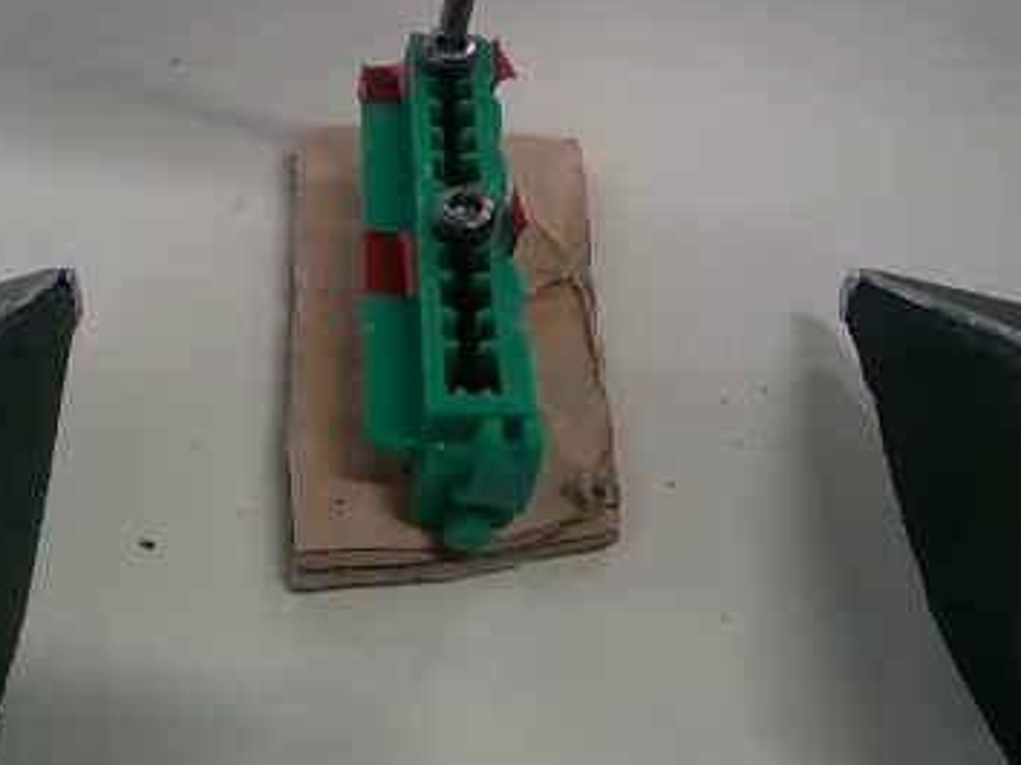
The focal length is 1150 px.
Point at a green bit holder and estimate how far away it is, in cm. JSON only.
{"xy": [448, 373], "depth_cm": 8.7}
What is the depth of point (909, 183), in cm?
12.0
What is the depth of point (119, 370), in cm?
10.2
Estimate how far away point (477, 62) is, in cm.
10.8
